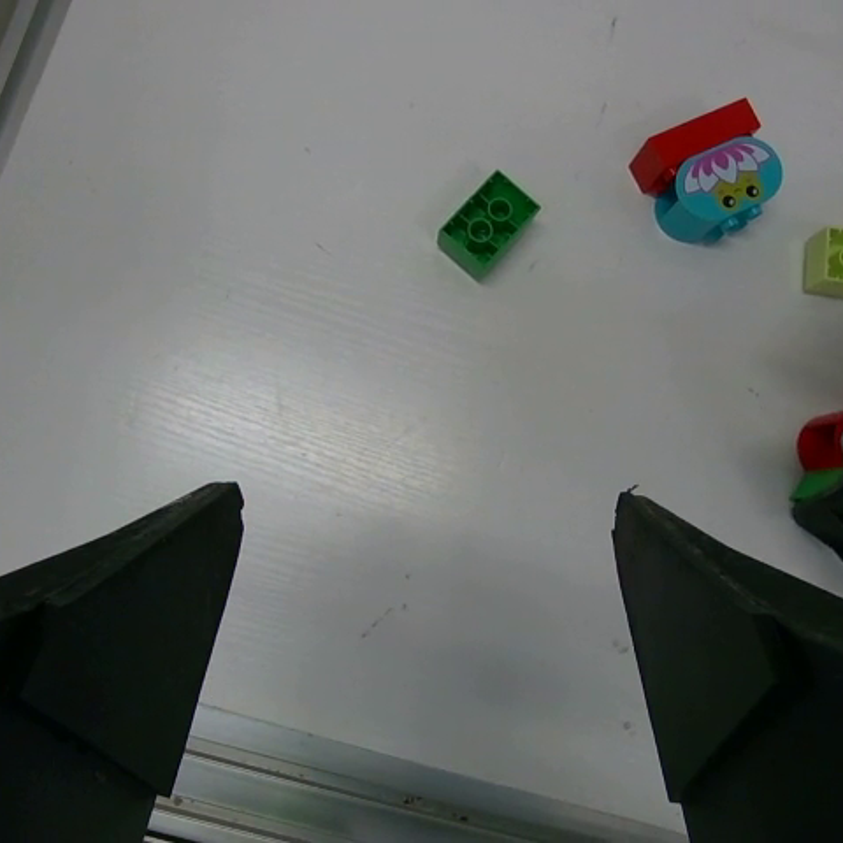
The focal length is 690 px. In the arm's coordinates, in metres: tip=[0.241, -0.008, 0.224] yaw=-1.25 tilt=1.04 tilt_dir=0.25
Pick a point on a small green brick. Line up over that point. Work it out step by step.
Small green brick: at (499, 211)
Where the gripper would land: (395, 524)
Offset right in the image: about 0.052 m
Offset up in the image: about 0.165 m
Image right, in the arm's axes = (cos(yaw), sin(yaw)) = (cos(-1.25), sin(-1.25)) = (0.315, -0.949)
Image up, in the arm's axes = (-sin(yaw), cos(yaw)) = (0.949, 0.315)
Move = offset right * image right + offset up * image up = 0.052 * (0.315, -0.949) + 0.165 * (0.949, 0.315) = (0.173, 0.003) m
Goal = tip + move = (0.241, -0.008) + (0.173, 0.003) = (0.414, -0.005) m
Distance to move = sqrt(0.173^2 + 0.003^2) = 0.173 m
Lined up to begin with (within 0.02 m)? 0.173 >= 0.02, so no
